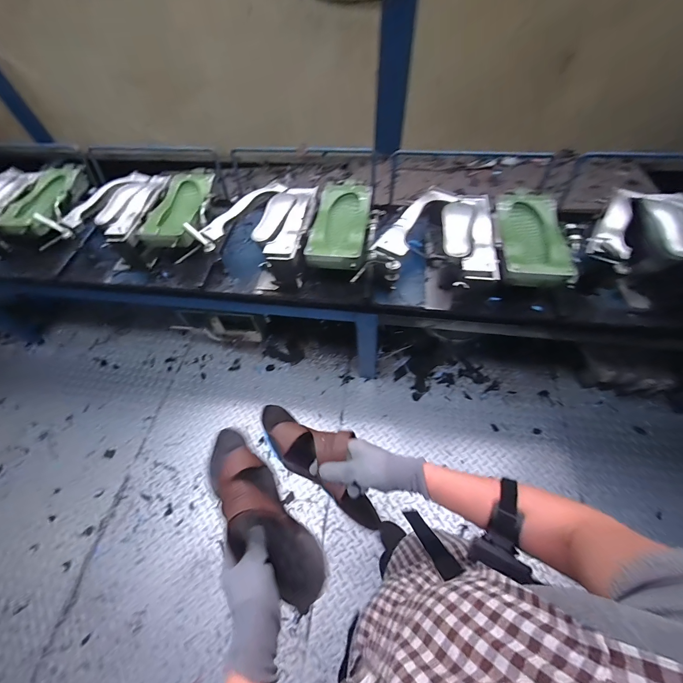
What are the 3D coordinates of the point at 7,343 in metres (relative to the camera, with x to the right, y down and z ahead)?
(-2.042, 0.010, 1.916)

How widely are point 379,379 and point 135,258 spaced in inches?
46.87

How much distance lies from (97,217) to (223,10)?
40.80 inches

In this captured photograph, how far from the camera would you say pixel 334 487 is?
495mm

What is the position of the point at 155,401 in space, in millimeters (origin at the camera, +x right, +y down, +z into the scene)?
(-978, 314, 1643)

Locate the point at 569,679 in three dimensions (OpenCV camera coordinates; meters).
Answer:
(0.133, 0.197, 0.183)

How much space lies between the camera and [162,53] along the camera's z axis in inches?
59.12

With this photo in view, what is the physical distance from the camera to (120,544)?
51.26 inches

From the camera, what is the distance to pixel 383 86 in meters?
1.419

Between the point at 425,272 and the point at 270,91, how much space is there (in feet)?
3.993

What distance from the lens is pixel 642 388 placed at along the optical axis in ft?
4.965

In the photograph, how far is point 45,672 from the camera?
1114 millimetres

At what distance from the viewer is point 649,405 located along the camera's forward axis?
1.541m

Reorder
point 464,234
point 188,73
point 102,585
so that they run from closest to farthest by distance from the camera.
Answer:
point 464,234
point 102,585
point 188,73

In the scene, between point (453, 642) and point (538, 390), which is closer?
point (453, 642)

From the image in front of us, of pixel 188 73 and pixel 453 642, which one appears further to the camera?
pixel 188 73

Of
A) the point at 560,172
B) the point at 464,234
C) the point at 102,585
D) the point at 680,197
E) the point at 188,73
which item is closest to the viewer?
the point at 464,234

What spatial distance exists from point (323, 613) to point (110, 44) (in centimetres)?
263.4

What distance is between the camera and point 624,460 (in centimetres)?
143.0

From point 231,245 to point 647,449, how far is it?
6.831 feet

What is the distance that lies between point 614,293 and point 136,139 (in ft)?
8.057

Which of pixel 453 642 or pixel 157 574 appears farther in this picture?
pixel 157 574

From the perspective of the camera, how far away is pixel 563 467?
139.0 centimetres
